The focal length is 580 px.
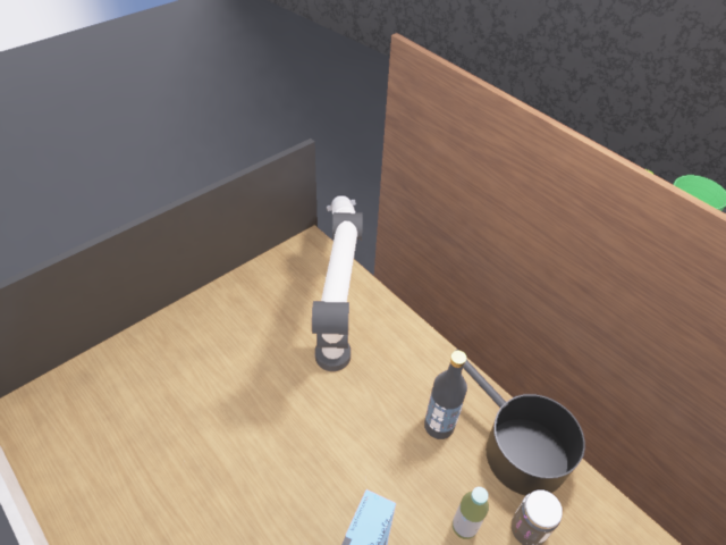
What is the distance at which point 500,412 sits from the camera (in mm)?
1353

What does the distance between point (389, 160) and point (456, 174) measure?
30.1cm

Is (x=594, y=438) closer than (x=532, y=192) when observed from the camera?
No

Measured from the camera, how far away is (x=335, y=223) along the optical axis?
5.053 ft

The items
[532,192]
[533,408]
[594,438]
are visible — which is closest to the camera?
[533,408]

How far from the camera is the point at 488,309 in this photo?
6.236 ft

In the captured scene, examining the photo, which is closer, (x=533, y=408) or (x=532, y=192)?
(x=533, y=408)

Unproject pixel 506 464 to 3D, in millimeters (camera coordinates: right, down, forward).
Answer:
(315, 422, 1269)

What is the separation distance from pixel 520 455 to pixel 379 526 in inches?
20.30

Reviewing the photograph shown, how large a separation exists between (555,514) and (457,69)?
1.085 metres

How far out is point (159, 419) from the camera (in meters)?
1.407

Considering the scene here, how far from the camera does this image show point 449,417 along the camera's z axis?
1314 mm

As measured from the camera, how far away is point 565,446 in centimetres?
137.9

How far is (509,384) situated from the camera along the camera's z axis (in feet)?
6.607

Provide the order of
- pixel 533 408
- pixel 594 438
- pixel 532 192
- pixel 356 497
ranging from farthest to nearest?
pixel 594 438, pixel 532 192, pixel 533 408, pixel 356 497

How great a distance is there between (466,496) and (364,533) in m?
0.277

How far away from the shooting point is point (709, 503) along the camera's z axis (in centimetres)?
155.9

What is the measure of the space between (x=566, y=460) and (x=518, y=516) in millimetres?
236

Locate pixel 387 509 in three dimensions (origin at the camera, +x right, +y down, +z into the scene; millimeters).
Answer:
(43, 413, 1009)

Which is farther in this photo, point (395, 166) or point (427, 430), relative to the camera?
point (395, 166)

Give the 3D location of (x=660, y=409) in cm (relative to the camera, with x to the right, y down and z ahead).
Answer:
(78.8, 36.2, 153.1)

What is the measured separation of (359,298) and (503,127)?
0.613 meters

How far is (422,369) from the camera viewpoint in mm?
1528
